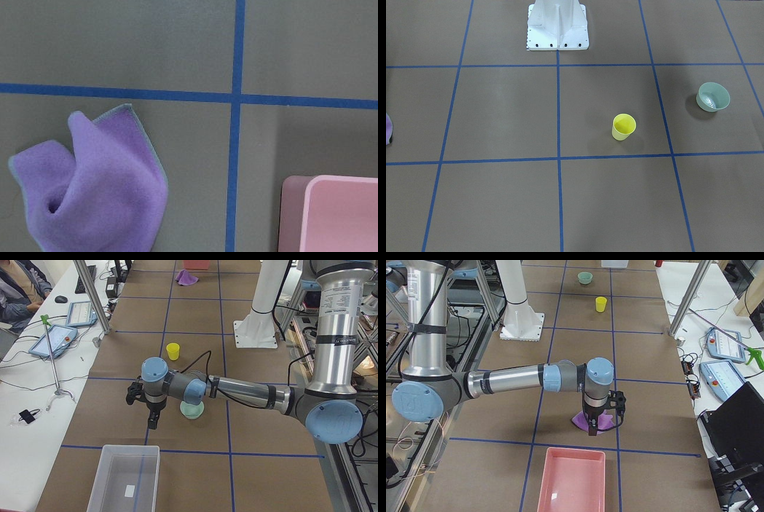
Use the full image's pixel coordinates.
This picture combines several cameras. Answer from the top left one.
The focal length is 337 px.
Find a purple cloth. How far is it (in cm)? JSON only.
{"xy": [96, 210], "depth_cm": 29.9}
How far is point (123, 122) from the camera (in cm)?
35.4
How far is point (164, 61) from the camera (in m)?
0.36
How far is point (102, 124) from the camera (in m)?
0.35
